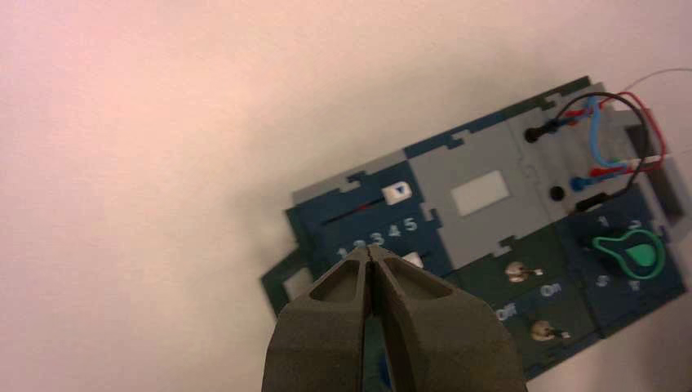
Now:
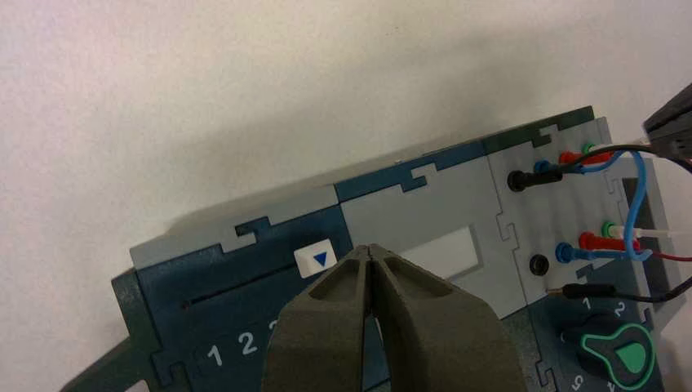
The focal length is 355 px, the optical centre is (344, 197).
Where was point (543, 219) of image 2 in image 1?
[556, 160]
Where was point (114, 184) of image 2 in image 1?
[260, 173]
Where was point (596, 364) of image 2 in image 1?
[611, 262]
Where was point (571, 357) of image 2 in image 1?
[594, 261]
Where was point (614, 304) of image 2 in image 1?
[626, 219]
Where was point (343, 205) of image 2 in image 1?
[410, 160]
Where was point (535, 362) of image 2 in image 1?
[563, 264]
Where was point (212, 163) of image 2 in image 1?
[318, 153]
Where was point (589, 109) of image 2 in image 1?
[586, 78]
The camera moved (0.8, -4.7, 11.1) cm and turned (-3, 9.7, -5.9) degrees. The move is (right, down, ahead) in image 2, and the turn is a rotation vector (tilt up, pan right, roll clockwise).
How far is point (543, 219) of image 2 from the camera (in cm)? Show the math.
Same point in image 1: (556, 160)
Lens distortion: small
With the camera's turn undone = (556, 160) rotated by (3, -9.7, 5.9) degrees = (485, 162)
Parallax in x = 485 - 543 = -58 px
Pixels from centre = 485 - 344 = 141 px
Depth = (focal length × move right - pixels from centre × move ahead) / parallax = (355 × 0.8 - 141 × 11.1) / (-58) = (284 - 1565.1) / (-58) = -1281.1 / (-58) = 22.1 cm
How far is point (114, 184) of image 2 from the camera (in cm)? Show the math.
Same point in image 1: (260, 173)
Lens distortion: small
With the camera's turn undone = (260, 173) rotated by (3, -9.7, 5.9) degrees = (197, 140)
Parallax in x = 197 - 114 = 83 px
Pixels from centre = 197 - 344 = -147 px
Depth = (focal length × move right - pixels from centre × move ahead) / parallax = (355 × 0.8 - (-147) × 11.1) / 83 = (284 - (-1631.7)) / 83 = 1915.7 / 83 = 23.1 cm
